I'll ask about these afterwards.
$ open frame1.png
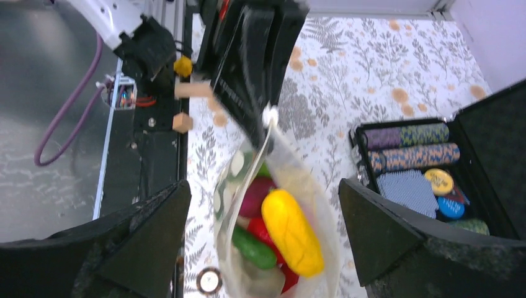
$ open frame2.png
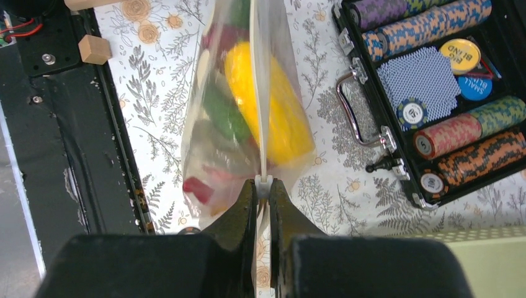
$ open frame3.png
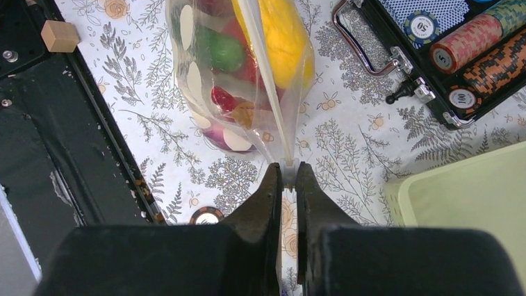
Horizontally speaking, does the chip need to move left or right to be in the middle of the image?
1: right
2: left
2: left
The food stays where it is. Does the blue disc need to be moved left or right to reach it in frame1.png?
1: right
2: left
2: left
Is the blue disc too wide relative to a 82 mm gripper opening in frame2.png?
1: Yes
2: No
2: No
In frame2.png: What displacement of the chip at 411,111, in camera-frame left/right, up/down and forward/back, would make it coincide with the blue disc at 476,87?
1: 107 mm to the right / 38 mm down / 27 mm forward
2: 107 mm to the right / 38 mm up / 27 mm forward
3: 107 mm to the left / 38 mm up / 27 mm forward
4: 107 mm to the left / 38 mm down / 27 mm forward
2: 107 mm to the right / 38 mm up / 27 mm forward
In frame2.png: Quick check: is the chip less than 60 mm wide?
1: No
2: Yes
2: Yes
